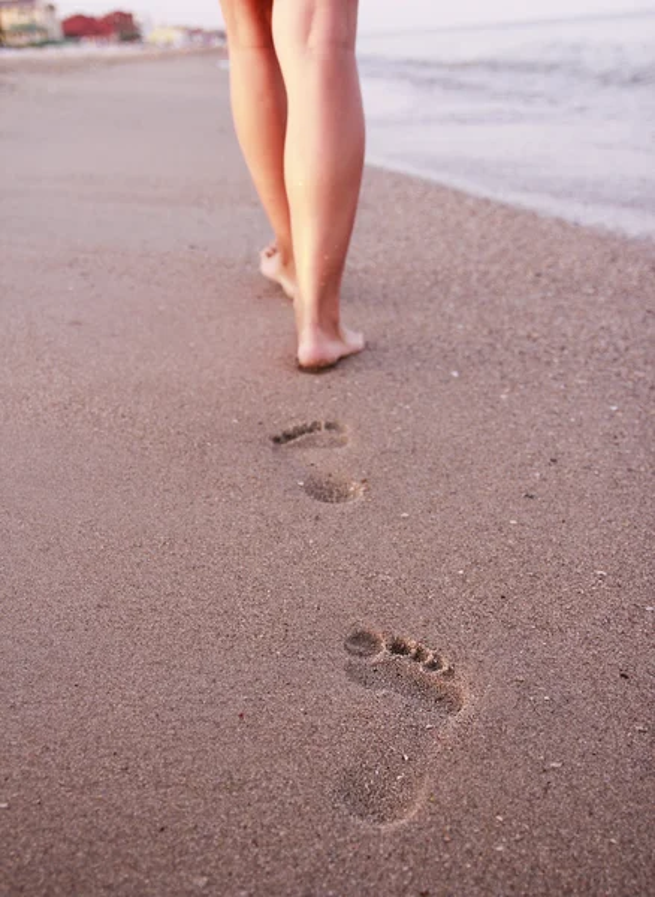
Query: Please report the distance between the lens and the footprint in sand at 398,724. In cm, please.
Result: Estimated at 123.8 cm.
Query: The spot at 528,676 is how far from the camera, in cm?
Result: Approximately 128.3 cm.
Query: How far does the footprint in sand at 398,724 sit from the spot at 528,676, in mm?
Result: Roughly 137 mm.
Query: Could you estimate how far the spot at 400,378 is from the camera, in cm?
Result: The camera is 175.6 cm from the spot at 400,378.
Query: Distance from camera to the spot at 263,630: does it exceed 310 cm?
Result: Nope.
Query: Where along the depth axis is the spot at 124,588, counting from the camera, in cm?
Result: I'd say 136.2 cm.
